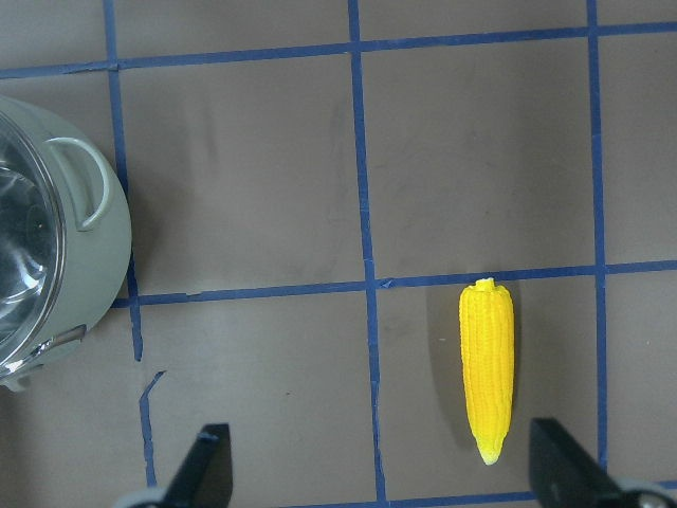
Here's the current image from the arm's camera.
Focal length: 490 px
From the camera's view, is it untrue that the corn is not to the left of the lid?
No.
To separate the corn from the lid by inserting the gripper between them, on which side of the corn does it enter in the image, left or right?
Left.
